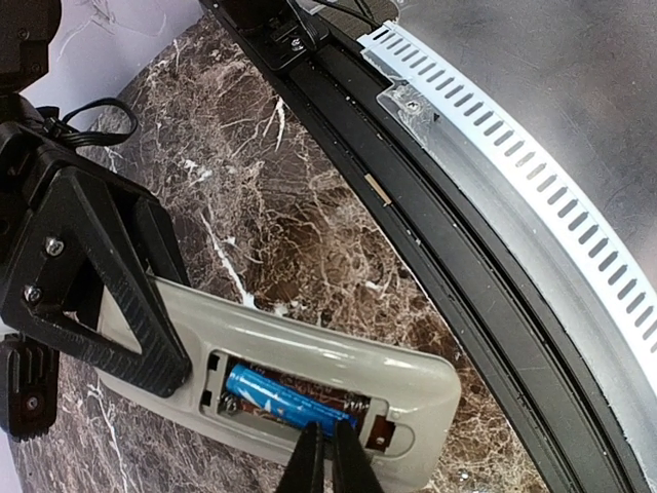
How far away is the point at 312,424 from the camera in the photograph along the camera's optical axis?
0.086 meters

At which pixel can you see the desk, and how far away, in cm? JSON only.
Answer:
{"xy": [308, 226], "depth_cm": 25.8}

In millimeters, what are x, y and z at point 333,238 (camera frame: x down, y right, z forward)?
(-6, 9, 248)

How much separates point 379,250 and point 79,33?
542mm

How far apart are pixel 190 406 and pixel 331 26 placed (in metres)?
0.346

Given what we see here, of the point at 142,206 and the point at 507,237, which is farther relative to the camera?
the point at 507,237

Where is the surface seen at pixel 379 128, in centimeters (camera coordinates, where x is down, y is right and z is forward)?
(-9.2, 4.6, 26.0)

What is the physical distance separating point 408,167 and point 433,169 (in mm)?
20

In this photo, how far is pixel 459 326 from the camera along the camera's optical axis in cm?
20.1

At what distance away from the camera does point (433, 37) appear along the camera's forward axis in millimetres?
255

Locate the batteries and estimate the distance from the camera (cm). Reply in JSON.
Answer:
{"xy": [287, 394], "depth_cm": 9.7}

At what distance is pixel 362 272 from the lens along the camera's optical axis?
233mm

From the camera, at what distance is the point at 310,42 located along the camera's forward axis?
0.296 metres

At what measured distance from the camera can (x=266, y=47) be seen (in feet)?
1.044

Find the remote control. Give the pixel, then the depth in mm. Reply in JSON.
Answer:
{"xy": [412, 380], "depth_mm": 91}

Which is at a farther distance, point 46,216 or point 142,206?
point 142,206

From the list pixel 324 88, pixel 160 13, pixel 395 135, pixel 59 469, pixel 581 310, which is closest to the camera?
pixel 581 310

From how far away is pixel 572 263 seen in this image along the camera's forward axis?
7.06 inches

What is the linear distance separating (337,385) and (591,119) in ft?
0.824

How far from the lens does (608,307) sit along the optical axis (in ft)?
0.535
